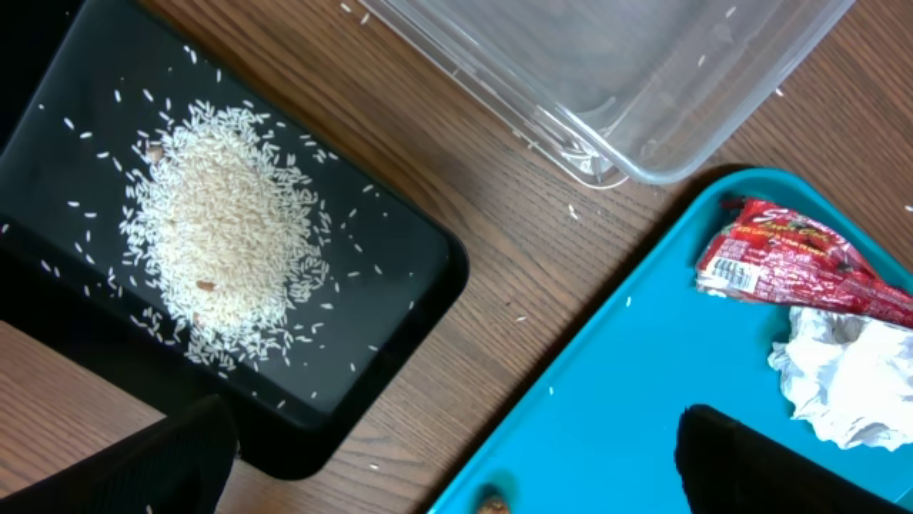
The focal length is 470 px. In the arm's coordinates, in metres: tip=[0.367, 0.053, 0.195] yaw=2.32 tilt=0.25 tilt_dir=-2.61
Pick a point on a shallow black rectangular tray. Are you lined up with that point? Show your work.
Shallow black rectangular tray: pixel (121, 52)
Going straight down, the gripper lands at: (439, 246)
Offset right in the picture ≈ -0.177 m
Offset up in the picture ≈ 0.111 m
Picture right, in the arm's axes = (cos(yaw), sin(yaw)) = (cos(2.32), sin(2.32)) = (-0.681, 0.732)
Picture up, in the arm's axes = (-sin(yaw), cos(yaw)) = (-0.732, -0.681)
Move = offset right × picture right + offset up × picture up = -0.177 × (-0.681, 0.732) + 0.111 × (-0.732, -0.681) = (0.039, -0.205) m
Target = tip + move = (0.367, 0.053) + (0.039, -0.205) = (0.406, -0.152) m
Length of the move = √(0.039² + (-0.205)²) = 0.209 m
Lined up (within 0.02 m)? 0.209 ≥ 0.02, so no
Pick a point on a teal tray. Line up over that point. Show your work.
Teal tray: pixel (666, 351)
Going straight down, the gripper lands at: (439, 246)
Offset right in the picture ≈ 0.153 m
Offset up in the picture ≈ -0.072 m
Picture right, in the arm's axes = (cos(yaw), sin(yaw)) = (cos(2.32), sin(2.32)) = (-0.681, 0.732)
Picture up, in the arm's axes = (-sin(yaw), cos(yaw)) = (-0.732, -0.681)
Move = offset right × picture right + offset up × picture up = 0.153 × (-0.681, 0.732) + (-0.072) × (-0.732, -0.681) = (-0.051, 0.161) m
Target = tip + move = (0.367, 0.053) + (-0.051, 0.161) = (0.316, 0.214) m
Length of the move = √((-0.051)² + 0.161²) = 0.169 m
Lined up before moving (within 0.02 m)? 0.169 ≥ 0.02, so no
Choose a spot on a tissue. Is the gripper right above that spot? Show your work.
Tissue: pixel (845, 359)
Going straight down, the gripper lands at: (439, 246)
Offset right in the picture ≈ 0.244 m
Offset up in the picture ≈ -0.063 m
Picture right, in the arm's axes = (cos(yaw), sin(yaw)) = (cos(2.32), sin(2.32)) = (-0.681, 0.732)
Picture up, in the arm's axes = (-sin(yaw), cos(yaw)) = (-0.732, -0.681)
Move = offset right × picture right + offset up × picture up = 0.244 × (-0.681, 0.732) + (-0.063) × (-0.732, -0.681) = (-0.120, 0.222) m
Target = tip + move = (0.367, 0.053) + (-0.120, 0.222) = (0.247, 0.275) m
Length of the move = √((-0.120)² + 0.222²) = 0.252 m
Lined up (within 0.02 m)? 0.252 ≥ 0.02, so no
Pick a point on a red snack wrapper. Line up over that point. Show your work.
Red snack wrapper: pixel (778, 259)
Going straight down, the gripper lands at: (439, 246)
Offset right in the picture ≈ 0.200 m
Offset up in the picture ≈ -0.003 m
Picture right, in the arm's axes = (cos(yaw), sin(yaw)) = (cos(2.32), sin(2.32)) = (-0.681, 0.732)
Picture up, in the arm's axes = (-sin(yaw), cos(yaw)) = (-0.732, -0.681)
Move = offset right × picture right + offset up × picture up = 0.200 × (-0.681, 0.732) + (-0.003) × (-0.732, -0.681) = (-0.134, 0.148) m
Target = tip + move = (0.367, 0.053) + (-0.134, 0.148) = (0.233, 0.201) m
Length of the move = √((-0.134)² + 0.148²) = 0.200 m
Lined up before moving (within 0.02 m)? 0.200 ≥ 0.02, so no
